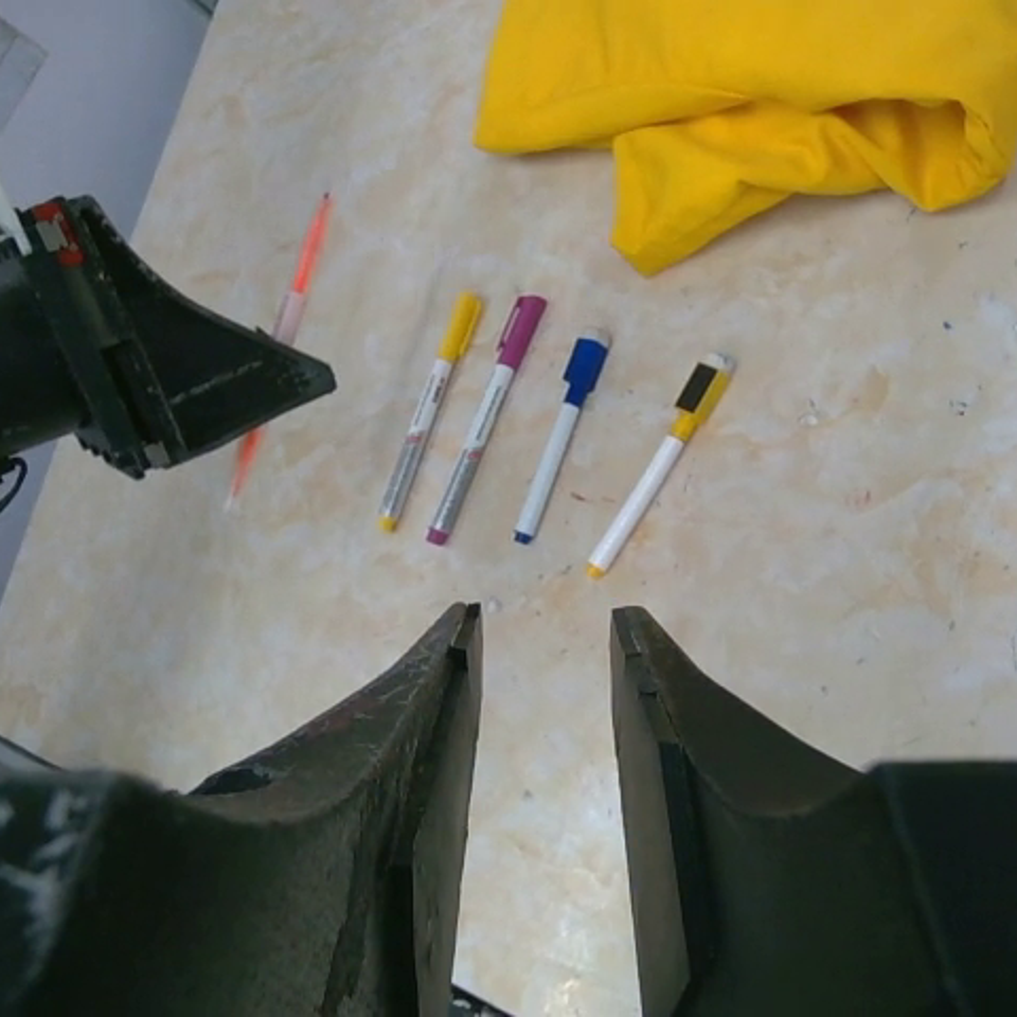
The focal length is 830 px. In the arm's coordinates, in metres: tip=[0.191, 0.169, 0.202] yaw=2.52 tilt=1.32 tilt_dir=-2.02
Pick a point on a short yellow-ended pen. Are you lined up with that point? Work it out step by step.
Short yellow-ended pen: pixel (704, 390)
Where the gripper would land, going straight down: (840, 745)
Gap right in the image ≈ -0.036 m
Gap up in the image ≈ 0.149 m
Image right, in the arm's axes = (cos(yaw), sin(yaw)) = (cos(2.52), sin(2.52)) = (-0.813, 0.582)
Image up, in the arm's axes = (-sin(yaw), cos(yaw)) = (-0.582, -0.813)
Move = gap right × image right + gap up × image up = -0.036 × (-0.813, 0.582) + 0.149 × (-0.582, -0.813) = (-0.057, -0.142) m
Goal = tip + move = (0.191, 0.169) + (-0.057, -0.142) = (0.134, 0.027) m
Distance to move = √((-0.057)² + (-0.142)²) = 0.153 m
Lined up (within 0.02 m)? 0.153 ≥ 0.02, so no
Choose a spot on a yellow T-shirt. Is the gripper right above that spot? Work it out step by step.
Yellow T-shirt: pixel (732, 106)
Where the gripper would land, going straight down: (840, 745)
Gap right in the image ≈ -0.003 m
Gap up in the image ≈ 0.275 m
Image right, in the arm's axes = (cos(yaw), sin(yaw)) = (cos(2.52), sin(2.52)) = (-0.813, 0.582)
Image up, in the arm's axes = (-sin(yaw), cos(yaw)) = (-0.582, -0.813)
Move = gap right × image right + gap up × image up = -0.003 × (-0.813, 0.582) + 0.275 × (-0.582, -0.813) = (-0.158, -0.225) m
Goal = tip + move = (0.191, 0.169) + (-0.158, -0.225) = (0.033, -0.056) m
Distance to move = √((-0.158)² + (-0.225)²) = 0.275 m
Lined up (within 0.02 m)? 0.275 ≥ 0.02, so no
